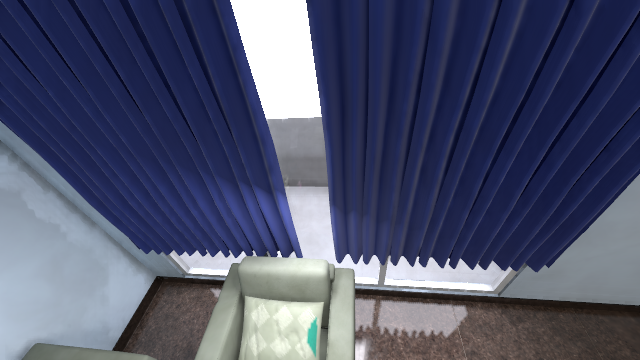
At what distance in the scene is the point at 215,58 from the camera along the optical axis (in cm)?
84.3

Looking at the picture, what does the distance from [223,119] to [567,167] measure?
1.42 meters

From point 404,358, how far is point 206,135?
6.515 feet

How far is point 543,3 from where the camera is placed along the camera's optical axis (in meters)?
0.67

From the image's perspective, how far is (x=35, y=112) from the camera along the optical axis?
3.523 feet

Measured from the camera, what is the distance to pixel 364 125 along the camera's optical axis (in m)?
1.01

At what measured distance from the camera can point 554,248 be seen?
133.2cm

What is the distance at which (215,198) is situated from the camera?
1.33 meters

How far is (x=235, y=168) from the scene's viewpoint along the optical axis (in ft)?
3.84

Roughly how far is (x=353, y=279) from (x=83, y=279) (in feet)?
6.15

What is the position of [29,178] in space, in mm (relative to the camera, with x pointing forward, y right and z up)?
(1460, -1698, 9)

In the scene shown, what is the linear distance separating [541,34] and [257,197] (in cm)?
121.5

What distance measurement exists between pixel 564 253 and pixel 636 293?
81.0cm

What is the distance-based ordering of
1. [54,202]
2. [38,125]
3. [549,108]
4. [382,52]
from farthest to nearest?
1. [54,202]
2. [38,125]
3. [549,108]
4. [382,52]

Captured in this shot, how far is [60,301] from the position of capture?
1611mm

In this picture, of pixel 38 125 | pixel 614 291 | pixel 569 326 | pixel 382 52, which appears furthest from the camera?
pixel 569 326

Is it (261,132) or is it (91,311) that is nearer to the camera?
(261,132)

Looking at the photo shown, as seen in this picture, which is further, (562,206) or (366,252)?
(366,252)

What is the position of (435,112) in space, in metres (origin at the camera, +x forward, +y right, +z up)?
(0.937, 0.434, 0.253)

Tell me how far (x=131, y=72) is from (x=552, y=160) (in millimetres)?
1643

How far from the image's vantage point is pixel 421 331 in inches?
75.52

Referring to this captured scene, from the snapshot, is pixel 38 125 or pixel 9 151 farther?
pixel 9 151

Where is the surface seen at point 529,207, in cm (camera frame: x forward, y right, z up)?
(113.0, 94.9, -12.5)
